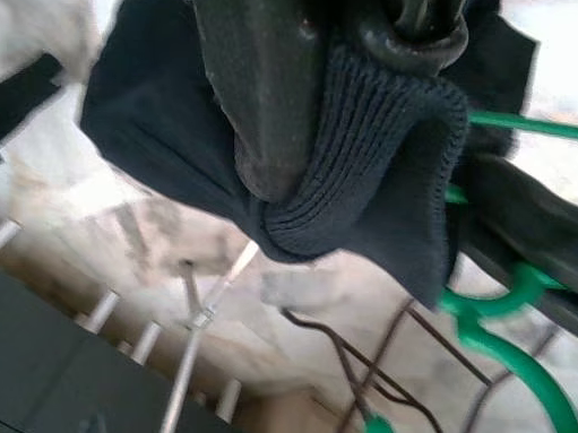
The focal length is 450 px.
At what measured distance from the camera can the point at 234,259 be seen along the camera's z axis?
130.1 centimetres

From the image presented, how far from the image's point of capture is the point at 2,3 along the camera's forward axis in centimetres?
96.8

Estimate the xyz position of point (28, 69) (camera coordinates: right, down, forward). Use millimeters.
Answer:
(-540, -305, 931)

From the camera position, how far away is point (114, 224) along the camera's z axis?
1329 millimetres

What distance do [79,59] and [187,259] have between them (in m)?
0.613

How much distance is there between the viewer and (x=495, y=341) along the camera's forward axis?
15.2 cm

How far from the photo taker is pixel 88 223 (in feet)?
4.441

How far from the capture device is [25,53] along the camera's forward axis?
1.031m

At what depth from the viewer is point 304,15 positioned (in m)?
0.075

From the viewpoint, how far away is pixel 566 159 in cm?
95.8

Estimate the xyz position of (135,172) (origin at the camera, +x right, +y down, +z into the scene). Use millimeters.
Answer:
(-65, -19, 191)

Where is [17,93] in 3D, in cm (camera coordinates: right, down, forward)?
(-53.5, -24.3, 88.3)

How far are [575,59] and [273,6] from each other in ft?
3.220

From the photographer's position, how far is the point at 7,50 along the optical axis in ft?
3.404
